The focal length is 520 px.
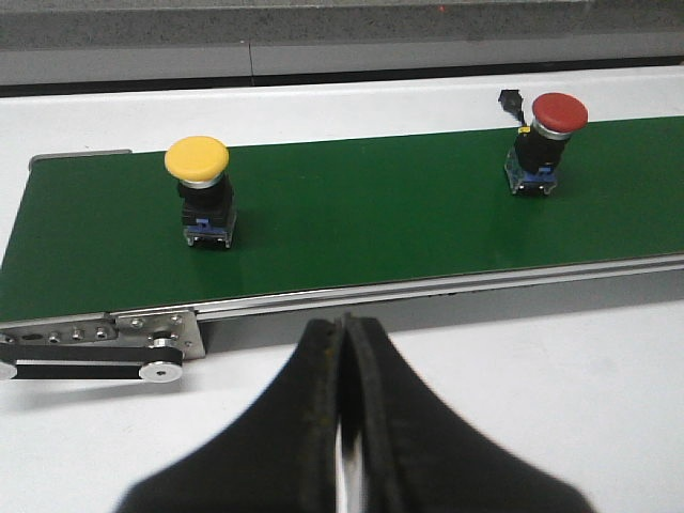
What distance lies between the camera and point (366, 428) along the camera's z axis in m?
0.079

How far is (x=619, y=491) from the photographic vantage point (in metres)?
0.343

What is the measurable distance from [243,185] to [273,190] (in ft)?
0.080

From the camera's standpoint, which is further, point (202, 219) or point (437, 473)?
point (202, 219)

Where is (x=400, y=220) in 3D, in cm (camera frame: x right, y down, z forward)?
(4.3, -0.9, 39.2)

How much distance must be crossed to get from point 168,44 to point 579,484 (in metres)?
0.534

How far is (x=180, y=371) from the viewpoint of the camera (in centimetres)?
34.9

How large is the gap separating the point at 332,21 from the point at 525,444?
0.430m

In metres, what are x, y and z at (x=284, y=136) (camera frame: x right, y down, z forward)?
(-0.061, -0.101, 0.549)

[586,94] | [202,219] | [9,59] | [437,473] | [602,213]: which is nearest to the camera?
[437,473]

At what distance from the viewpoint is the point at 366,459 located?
80 mm

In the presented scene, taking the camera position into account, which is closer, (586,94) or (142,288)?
(142,288)

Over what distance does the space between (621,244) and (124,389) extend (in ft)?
1.218

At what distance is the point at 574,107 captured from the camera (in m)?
0.363

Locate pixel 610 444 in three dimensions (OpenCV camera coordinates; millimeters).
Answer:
(183, 145, 362)

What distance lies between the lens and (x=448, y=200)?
406 millimetres

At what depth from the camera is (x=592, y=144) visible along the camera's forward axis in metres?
0.453

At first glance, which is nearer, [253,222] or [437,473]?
[437,473]

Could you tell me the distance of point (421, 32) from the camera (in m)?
0.570

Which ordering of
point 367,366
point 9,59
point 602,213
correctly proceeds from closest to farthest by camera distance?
point 367,366, point 602,213, point 9,59

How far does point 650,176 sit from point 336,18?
332mm

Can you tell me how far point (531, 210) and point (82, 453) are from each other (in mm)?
358

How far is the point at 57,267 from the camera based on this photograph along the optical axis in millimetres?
354
